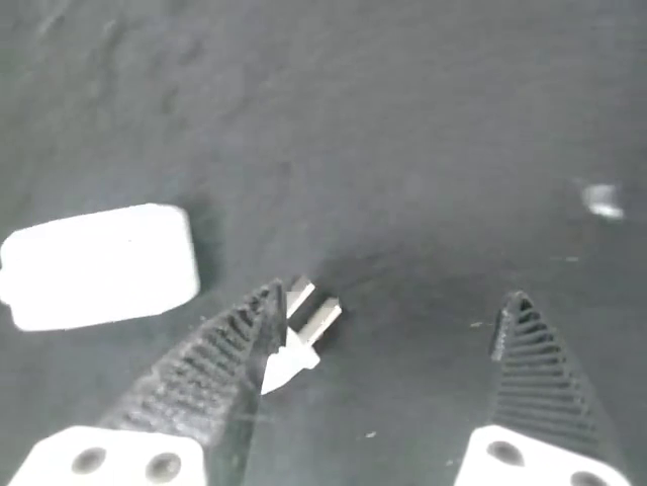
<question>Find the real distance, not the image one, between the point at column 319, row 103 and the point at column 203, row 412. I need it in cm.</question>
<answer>About 9.3 centimetres, straight-line.</answer>
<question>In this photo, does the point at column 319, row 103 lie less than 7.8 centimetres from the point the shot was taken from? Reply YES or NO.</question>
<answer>NO</answer>
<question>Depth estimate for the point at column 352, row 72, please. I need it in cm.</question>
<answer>The camera is 13.8 centimetres from the point at column 352, row 72.</answer>
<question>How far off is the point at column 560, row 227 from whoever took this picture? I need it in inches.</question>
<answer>The point at column 560, row 227 sits about 5.2 inches away.</answer>
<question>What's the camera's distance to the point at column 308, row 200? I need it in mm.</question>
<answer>About 139 millimetres.</answer>
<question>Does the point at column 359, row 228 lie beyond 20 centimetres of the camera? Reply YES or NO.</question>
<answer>NO</answer>
